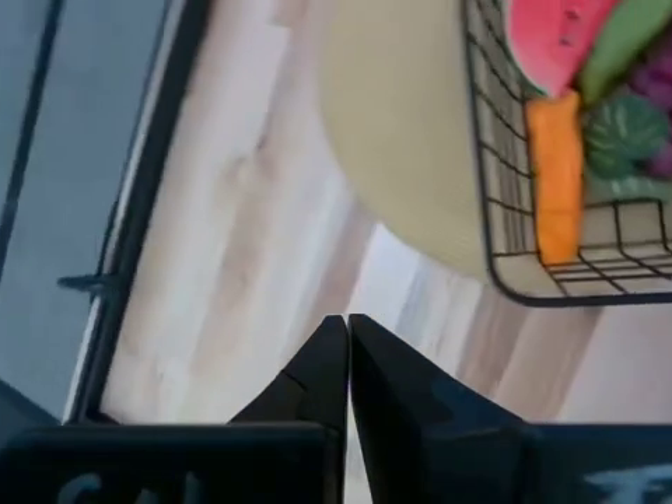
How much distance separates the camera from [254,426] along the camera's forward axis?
36 mm

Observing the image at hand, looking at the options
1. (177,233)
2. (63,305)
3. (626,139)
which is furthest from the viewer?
(63,305)

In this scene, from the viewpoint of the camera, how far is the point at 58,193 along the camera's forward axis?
1689 millimetres

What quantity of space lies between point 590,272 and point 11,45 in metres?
2.256

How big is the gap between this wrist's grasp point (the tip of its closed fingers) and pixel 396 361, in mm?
31

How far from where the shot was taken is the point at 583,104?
12.45 inches

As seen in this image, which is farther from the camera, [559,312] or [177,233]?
[177,233]

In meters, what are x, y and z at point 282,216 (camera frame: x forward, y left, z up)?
(0.410, 0.050, 0.032)

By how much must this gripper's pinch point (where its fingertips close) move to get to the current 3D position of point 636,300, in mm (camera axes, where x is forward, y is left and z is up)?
(113, -139, -3)

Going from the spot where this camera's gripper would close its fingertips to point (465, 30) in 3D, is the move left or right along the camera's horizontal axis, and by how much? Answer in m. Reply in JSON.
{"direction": "right", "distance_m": 0.066}

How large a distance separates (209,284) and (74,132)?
5.184ft

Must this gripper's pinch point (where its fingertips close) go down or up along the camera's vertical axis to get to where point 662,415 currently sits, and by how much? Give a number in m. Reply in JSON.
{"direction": "down", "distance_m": 0.091}

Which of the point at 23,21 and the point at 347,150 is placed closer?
the point at 347,150

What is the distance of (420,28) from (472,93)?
0.161 m

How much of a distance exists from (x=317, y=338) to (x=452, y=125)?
31.0cm

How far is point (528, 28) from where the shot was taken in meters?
0.301

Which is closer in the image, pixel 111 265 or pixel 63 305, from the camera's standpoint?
pixel 111 265

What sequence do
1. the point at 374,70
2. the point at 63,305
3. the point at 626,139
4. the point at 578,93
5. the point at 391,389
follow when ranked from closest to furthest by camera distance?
the point at 391,389
the point at 626,139
the point at 578,93
the point at 374,70
the point at 63,305

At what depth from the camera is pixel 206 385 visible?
0.436 metres

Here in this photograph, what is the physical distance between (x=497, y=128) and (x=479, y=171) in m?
0.133

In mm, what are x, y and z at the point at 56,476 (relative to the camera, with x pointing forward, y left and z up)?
(34, 23, -18)

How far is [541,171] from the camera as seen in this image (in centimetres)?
31.8

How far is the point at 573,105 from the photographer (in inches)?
12.08

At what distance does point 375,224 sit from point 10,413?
6.906 ft

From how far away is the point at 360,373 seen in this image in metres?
0.086

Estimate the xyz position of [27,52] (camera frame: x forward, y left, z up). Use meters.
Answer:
(1.735, 1.249, 0.808)

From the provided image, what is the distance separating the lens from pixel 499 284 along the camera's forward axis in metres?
0.236
